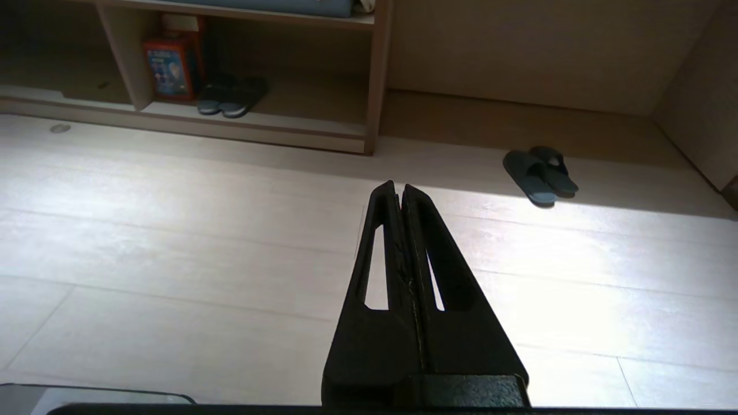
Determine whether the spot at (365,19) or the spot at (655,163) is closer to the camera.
The spot at (365,19).

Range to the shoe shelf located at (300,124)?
127.6 cm.

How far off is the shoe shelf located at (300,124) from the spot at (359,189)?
33.1 cm.

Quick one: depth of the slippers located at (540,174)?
122.4 cm.

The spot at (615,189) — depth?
123.7 cm.

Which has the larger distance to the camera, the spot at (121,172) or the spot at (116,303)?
The spot at (121,172).

